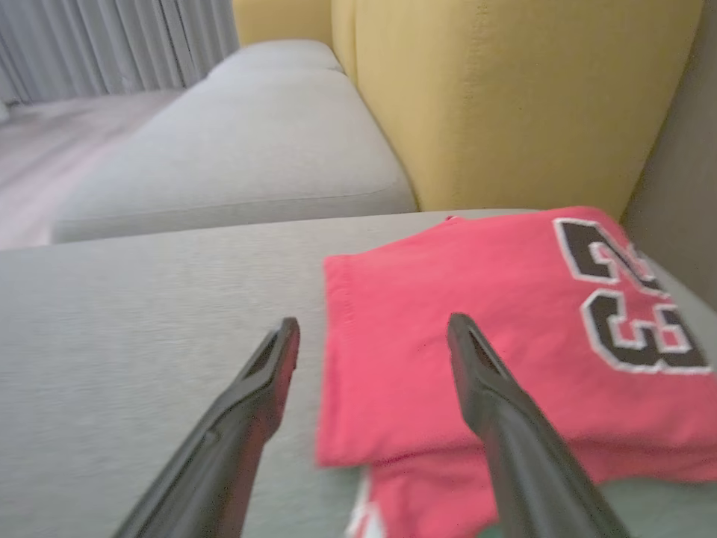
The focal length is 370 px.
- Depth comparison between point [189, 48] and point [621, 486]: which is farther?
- Point [189, 48]
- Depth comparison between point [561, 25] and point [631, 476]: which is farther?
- Point [561, 25]
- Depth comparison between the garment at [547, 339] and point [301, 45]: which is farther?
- Point [301, 45]
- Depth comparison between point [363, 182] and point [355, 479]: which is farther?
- Point [363, 182]
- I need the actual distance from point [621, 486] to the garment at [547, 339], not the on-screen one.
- 7.8 cm
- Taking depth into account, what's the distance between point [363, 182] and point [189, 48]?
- 347.6 cm
